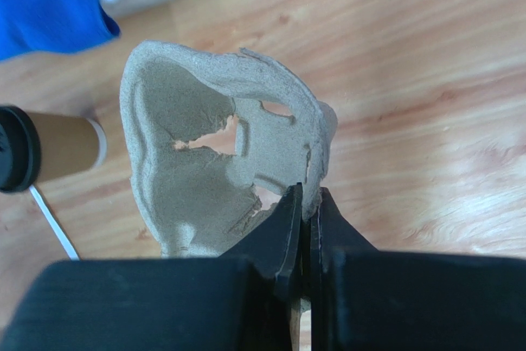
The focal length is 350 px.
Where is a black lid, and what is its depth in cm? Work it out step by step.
Position in the image: (0, 140)
Edges: (1, 106), (1, 191)
Size in pixels = 191 - 106 = 85 px
Physical size ≈ 8.2 cm
Distance from the camera = focal length × physical size / size in pixels = 350 × 8.2 / 85 = 33.8 cm
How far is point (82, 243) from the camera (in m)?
0.452
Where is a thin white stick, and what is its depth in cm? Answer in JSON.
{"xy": [56, 227], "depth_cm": 46.2}
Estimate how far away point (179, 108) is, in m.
0.153
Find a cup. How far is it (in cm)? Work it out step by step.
Position in the image: (26, 148)
Edges: (35, 112), (35, 183)
Size in pixels = 183 - 112 = 71 px
Physical size ≈ 7.0 cm
Distance from the camera = focal length × physical size / size in pixels = 350 × 7.0 / 71 = 34.5 cm
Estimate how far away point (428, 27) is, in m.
0.282
